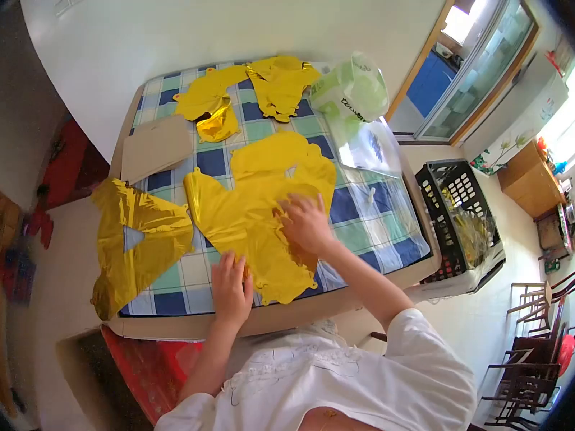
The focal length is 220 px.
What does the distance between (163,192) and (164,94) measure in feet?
1.415

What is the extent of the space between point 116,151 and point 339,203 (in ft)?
2.238

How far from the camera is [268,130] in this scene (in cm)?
59.6

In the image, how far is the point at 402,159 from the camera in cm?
64.3

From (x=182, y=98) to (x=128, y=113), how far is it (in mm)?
212

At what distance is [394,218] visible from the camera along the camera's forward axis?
556 millimetres

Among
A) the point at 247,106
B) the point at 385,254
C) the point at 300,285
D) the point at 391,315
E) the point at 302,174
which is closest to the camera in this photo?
the point at 391,315

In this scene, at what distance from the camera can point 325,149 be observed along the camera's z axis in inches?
23.31

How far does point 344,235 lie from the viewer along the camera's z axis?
1.675 feet

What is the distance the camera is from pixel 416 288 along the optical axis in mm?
739

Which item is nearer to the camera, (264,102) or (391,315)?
(391,315)

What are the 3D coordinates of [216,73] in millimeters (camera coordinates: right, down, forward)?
(-267, -546, 687)

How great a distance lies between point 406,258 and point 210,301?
1.575ft

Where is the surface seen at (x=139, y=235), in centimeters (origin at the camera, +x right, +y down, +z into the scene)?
(-35.1, 4.9, 44.1)

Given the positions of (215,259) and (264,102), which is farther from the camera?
(264,102)

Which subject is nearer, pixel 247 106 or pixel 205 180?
pixel 205 180

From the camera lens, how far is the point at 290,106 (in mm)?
655

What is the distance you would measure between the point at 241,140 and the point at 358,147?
33.9 centimetres

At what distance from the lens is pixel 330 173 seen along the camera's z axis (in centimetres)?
56.6

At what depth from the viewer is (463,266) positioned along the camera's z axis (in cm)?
50.5

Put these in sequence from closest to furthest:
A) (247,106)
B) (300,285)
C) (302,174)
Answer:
1. (300,285)
2. (302,174)
3. (247,106)

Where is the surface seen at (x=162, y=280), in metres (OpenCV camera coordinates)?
(-0.273, 0.144, 0.415)

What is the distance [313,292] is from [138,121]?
0.744 meters
